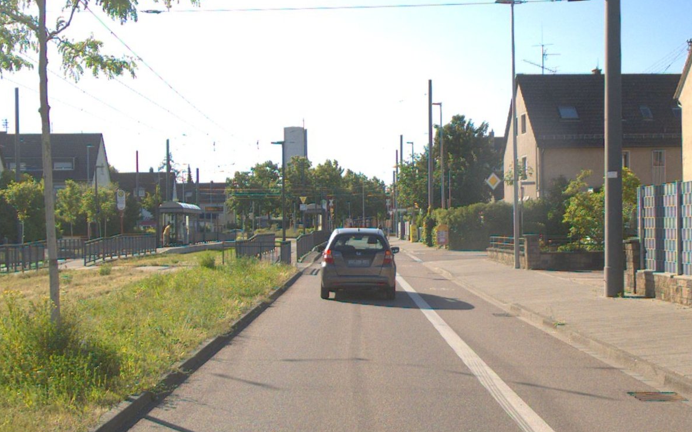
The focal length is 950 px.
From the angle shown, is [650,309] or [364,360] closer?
[364,360]

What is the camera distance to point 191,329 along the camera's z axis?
12609mm

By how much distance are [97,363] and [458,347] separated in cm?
531

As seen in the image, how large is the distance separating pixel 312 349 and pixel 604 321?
16.4ft

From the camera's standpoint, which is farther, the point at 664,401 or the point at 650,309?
the point at 650,309

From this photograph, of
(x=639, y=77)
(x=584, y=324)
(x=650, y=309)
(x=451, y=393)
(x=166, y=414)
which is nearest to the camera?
(x=166, y=414)

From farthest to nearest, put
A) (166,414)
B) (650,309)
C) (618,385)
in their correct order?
1. (650,309)
2. (618,385)
3. (166,414)

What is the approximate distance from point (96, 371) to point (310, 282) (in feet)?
56.8

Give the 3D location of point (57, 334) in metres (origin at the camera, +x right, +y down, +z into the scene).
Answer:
(-2.77, 1.09, 9.19)

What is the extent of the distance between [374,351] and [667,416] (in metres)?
4.70

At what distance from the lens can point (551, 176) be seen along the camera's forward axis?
56.9 m

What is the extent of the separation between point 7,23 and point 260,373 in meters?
4.38

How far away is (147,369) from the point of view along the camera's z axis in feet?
30.4

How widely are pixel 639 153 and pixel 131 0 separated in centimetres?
5151

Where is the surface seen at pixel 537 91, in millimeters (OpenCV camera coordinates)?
(12241, -7559, 60153)

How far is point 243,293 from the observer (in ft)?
64.7

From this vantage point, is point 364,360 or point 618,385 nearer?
point 618,385

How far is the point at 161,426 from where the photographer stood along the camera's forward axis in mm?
7397

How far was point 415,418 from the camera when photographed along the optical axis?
305 inches

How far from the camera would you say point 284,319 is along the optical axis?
52.5 ft

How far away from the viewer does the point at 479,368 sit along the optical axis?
10.7 m

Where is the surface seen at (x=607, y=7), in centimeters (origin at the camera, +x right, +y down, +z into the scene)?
(531, -401, 1909)

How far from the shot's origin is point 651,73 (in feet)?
203
